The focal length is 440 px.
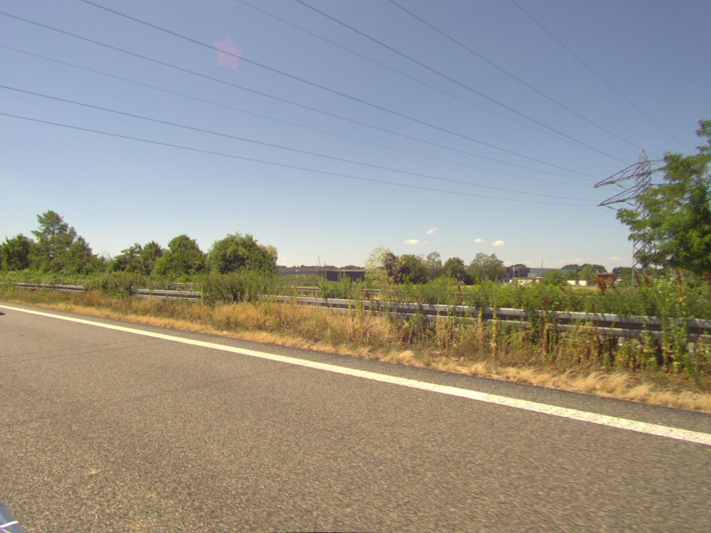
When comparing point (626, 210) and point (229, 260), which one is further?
point (229, 260)

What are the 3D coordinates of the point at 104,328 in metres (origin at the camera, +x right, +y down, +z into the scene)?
(-6.56, 1.55, 11.12)

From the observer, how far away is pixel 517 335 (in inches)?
290

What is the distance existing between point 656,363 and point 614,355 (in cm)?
48

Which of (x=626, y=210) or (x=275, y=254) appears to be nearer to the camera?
(x=626, y=210)

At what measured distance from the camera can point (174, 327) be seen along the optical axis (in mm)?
11090

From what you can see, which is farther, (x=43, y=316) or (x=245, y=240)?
(x=245, y=240)

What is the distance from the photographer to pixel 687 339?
19.2 ft

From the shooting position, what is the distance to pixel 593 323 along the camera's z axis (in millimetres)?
6659

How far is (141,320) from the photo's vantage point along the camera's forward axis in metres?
12.4

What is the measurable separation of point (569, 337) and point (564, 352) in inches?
9.6

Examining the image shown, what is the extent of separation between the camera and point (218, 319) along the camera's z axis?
11.0m

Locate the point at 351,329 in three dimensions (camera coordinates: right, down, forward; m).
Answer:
(-0.10, 1.25, 9.11)

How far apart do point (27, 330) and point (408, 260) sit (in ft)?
31.5

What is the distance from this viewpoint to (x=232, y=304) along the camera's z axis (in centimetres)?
1176

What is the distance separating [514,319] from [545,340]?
2.08 feet

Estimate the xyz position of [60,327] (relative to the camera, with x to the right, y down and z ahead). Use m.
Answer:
(-7.79, 1.56, 11.19)

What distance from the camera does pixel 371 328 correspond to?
327 inches

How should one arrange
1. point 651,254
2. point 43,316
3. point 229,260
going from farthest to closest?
point 229,260 → point 651,254 → point 43,316

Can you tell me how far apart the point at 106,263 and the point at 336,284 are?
65.9 meters

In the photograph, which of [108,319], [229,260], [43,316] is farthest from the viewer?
[229,260]

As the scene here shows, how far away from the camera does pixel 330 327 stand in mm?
8984

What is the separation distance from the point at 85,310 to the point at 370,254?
448 inches
